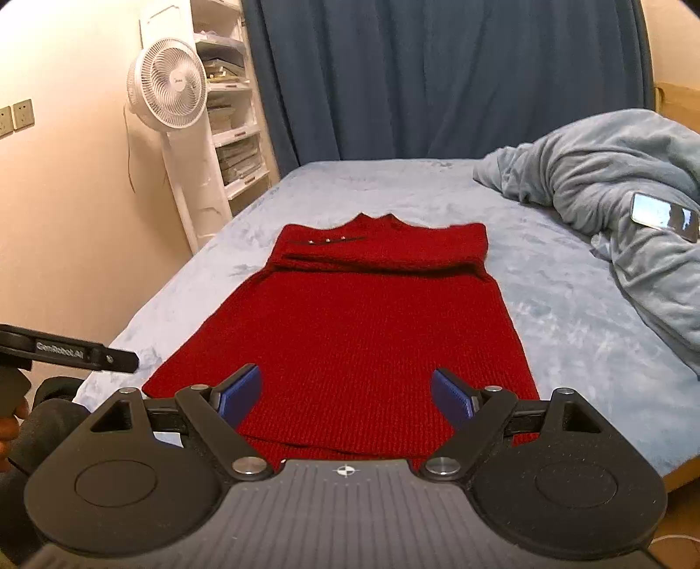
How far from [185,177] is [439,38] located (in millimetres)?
1254

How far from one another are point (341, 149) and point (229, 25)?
87.8 cm

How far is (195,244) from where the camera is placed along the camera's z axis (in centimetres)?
115.7

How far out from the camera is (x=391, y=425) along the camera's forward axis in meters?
0.339

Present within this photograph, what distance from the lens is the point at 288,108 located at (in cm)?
137.8

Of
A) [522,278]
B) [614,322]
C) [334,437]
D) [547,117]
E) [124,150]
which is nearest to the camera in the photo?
[334,437]

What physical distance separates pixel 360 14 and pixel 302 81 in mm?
432

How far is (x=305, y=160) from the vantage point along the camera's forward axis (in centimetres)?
153.9

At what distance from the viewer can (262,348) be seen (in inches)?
18.10

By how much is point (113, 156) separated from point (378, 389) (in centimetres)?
115.1

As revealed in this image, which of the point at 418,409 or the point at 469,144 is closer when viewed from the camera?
the point at 418,409

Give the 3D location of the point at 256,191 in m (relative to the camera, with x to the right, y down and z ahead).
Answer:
(-0.460, -0.507, 1.523)

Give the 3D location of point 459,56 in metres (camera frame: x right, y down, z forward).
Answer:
(0.484, -1.048, 1.102)

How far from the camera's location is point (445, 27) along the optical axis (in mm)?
1040

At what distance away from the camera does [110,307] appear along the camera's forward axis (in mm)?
901

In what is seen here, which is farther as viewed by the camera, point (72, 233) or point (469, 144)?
point (469, 144)

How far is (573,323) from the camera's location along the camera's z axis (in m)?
0.433

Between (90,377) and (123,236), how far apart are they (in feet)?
2.429

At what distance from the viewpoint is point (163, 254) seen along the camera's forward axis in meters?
1.183

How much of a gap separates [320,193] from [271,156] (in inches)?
24.49

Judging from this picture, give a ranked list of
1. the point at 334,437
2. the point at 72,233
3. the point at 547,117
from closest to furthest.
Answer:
the point at 334,437 → the point at 72,233 → the point at 547,117

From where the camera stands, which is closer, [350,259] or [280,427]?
[280,427]

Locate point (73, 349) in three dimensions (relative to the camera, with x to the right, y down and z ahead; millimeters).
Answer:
(-180, 36, 155)
